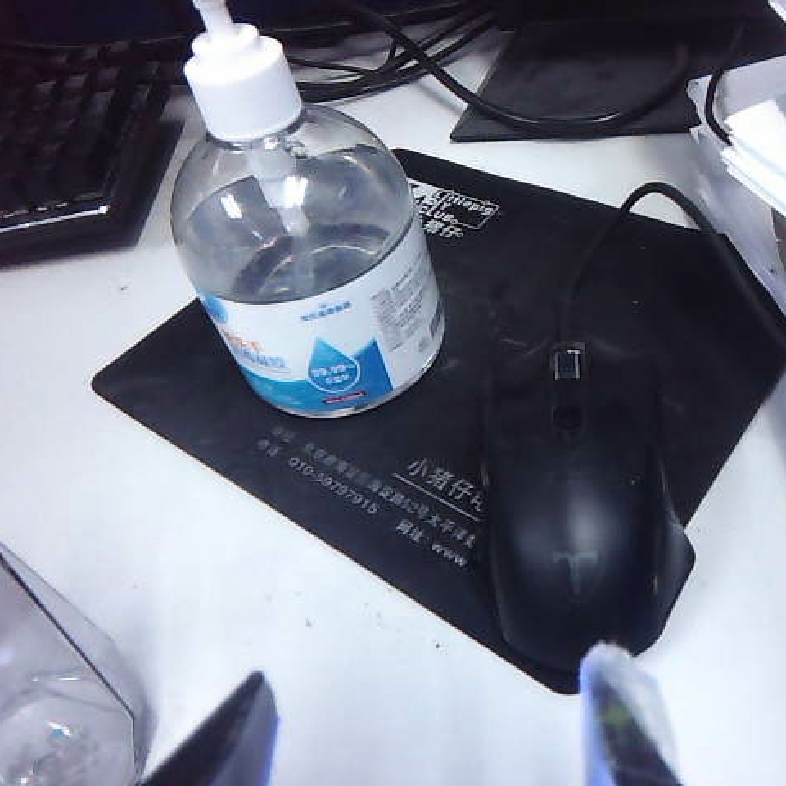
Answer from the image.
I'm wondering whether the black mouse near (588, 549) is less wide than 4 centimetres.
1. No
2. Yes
1.
